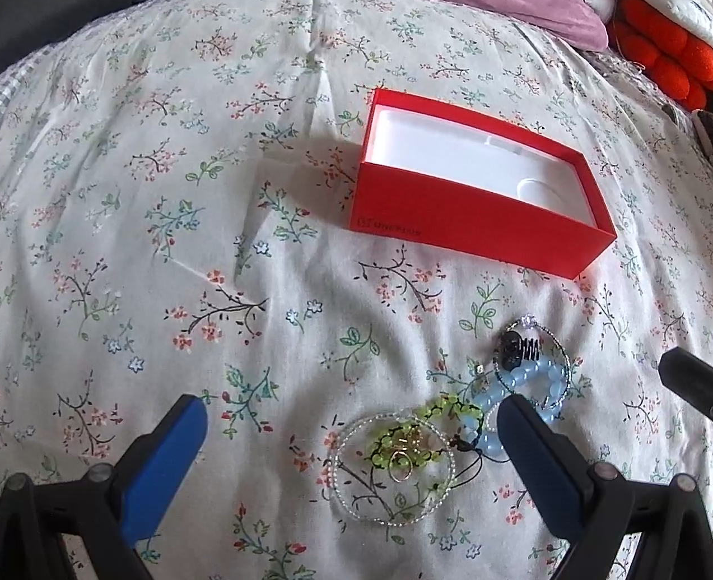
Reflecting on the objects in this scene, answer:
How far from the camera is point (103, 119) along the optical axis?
27.2 cm

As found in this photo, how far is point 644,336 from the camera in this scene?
0.698 feet

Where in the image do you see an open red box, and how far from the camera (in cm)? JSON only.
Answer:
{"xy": [482, 200], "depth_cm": 18.1}

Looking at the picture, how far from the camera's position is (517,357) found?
195mm

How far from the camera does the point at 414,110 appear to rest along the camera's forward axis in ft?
0.741

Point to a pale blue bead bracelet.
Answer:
(521, 390)

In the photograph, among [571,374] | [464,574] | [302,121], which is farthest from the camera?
[302,121]

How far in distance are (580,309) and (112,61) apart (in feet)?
1.927

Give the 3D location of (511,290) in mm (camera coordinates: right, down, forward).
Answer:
(104, -1, 214)

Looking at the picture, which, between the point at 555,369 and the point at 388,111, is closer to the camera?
the point at 555,369

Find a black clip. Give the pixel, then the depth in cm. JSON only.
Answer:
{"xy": [518, 349], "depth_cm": 19.7}

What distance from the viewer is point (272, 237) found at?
0.672ft

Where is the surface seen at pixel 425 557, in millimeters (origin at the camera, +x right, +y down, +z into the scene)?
(36, 135, 134)

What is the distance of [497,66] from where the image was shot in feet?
1.111

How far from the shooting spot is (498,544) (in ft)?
0.455

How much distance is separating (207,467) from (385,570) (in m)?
0.105

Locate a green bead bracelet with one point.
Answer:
(420, 436)

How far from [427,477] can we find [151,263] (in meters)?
0.204

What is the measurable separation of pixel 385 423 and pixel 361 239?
4.45 inches

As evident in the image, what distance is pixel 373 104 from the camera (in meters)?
0.208

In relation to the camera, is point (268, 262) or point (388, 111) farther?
point (388, 111)
